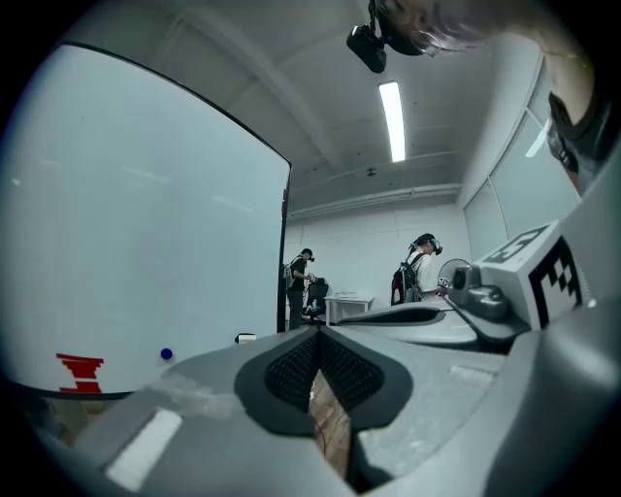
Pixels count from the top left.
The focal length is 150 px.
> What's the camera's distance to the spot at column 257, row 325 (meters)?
Close to 0.510 meters.
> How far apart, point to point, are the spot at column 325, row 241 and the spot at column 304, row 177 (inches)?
Close to 61.7 inches.
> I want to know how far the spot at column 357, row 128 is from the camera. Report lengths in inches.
Maybe 77.2 inches.
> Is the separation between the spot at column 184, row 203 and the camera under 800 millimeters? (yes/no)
yes
